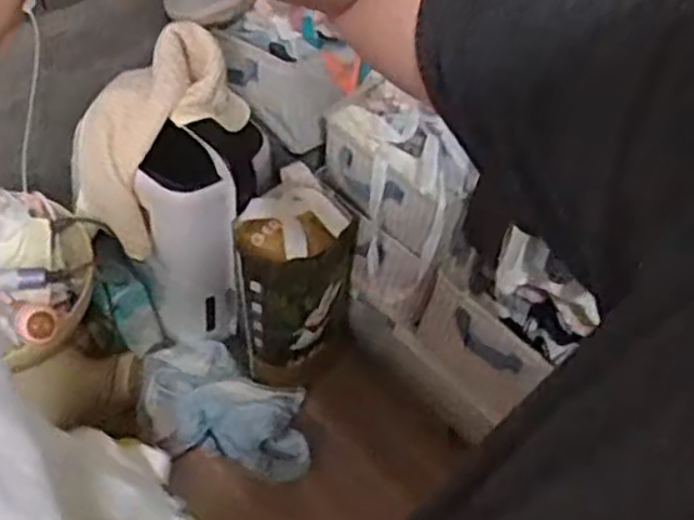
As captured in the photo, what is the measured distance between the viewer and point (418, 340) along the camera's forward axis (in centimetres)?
145.2

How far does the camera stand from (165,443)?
150.6 cm

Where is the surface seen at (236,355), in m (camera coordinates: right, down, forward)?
(-0.223, 0.192, 1.579)

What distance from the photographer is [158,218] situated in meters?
1.343

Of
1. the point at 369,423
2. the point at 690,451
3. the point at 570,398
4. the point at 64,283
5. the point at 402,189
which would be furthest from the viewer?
the point at 369,423

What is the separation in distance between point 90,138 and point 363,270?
51.9 centimetres

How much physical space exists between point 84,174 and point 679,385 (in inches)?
49.84

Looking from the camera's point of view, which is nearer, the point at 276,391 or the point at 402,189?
the point at 402,189

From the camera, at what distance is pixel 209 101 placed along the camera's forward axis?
4.348 ft

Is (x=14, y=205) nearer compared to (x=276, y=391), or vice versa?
(x=14, y=205)

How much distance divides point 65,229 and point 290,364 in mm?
485

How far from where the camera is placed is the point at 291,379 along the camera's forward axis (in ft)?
5.096

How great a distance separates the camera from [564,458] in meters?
0.277

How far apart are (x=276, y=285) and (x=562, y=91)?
3.424 feet

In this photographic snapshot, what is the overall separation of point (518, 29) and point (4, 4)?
7.58 inches

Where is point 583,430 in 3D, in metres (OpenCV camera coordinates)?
(0.079, 0.058, 0.275)

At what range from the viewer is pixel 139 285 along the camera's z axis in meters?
1.472

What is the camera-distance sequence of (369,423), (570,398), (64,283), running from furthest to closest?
(369,423)
(64,283)
(570,398)

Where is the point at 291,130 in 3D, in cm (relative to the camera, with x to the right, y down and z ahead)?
(-10.1, -22.8, 140.7)

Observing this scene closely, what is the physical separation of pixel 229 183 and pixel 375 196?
0.795 ft

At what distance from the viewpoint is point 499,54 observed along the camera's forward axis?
0.287 metres

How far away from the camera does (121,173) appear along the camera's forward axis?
4.310ft

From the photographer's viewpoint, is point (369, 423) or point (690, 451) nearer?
point (690, 451)
